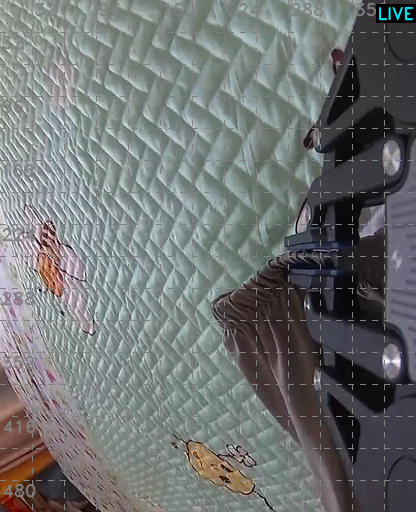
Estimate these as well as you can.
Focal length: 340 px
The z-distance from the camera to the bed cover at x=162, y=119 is 20 centimetres.
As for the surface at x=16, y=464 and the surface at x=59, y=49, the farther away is the surface at x=16, y=464.
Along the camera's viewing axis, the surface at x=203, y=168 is 20 centimetres out.
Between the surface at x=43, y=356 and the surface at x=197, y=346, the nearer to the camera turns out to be the surface at x=197, y=346.
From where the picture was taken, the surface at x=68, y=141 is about 28 centimetres away.
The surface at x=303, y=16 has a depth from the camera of 13 centimetres.
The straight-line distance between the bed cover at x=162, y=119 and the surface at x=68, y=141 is 12 centimetres.
